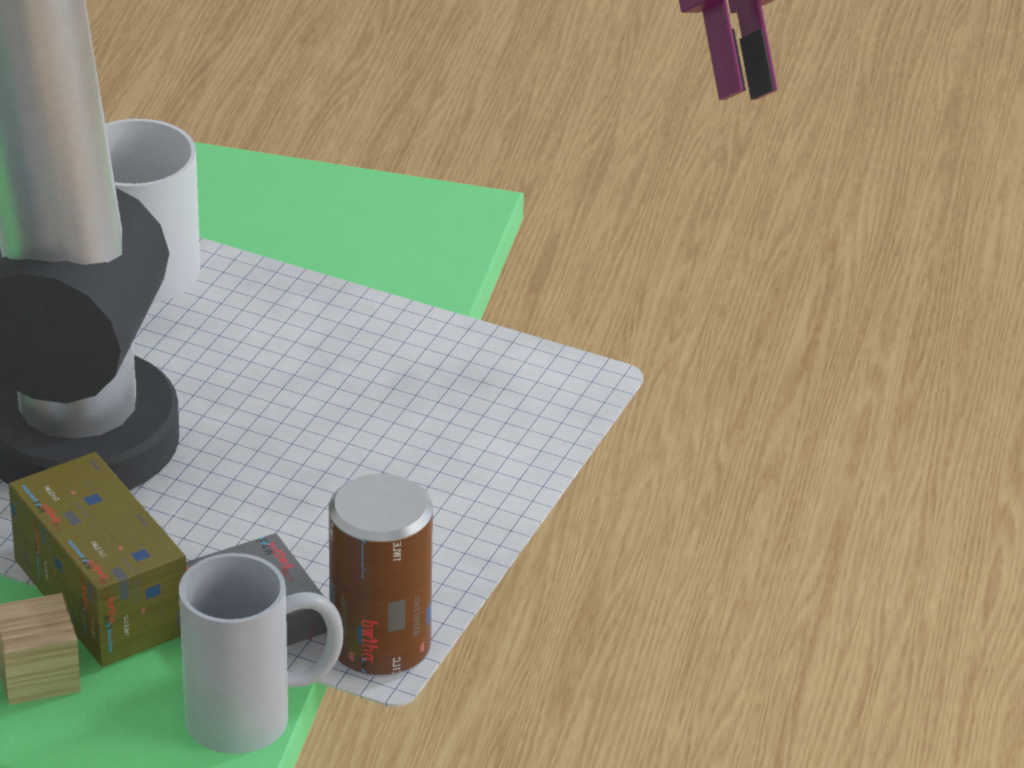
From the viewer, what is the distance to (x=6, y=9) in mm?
2158

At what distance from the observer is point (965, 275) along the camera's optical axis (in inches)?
156.56

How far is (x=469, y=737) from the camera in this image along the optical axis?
131.65 inches

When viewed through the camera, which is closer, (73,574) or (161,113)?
(73,574)

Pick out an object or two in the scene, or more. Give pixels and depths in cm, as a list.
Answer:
- box (98, 557): 221.2 cm
- mug (243, 651): 212.1 cm

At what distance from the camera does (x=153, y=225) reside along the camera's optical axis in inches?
92.53

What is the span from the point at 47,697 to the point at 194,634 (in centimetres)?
14.0

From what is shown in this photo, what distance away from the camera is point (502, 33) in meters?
4.371

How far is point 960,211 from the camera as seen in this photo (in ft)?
13.386

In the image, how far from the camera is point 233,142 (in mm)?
4159

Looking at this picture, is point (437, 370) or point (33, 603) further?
point (437, 370)

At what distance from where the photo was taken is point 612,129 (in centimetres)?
420.2

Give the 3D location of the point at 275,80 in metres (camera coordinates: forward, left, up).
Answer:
(4.271, 0.293, 0.376)

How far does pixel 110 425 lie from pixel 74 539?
0.159 meters

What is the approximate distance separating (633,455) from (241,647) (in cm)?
160.9

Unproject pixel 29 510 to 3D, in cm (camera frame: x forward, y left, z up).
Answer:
(225.1, 31.5, -8.3)

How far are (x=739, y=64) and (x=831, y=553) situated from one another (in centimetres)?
151.9

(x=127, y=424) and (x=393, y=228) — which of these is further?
(x=393, y=228)
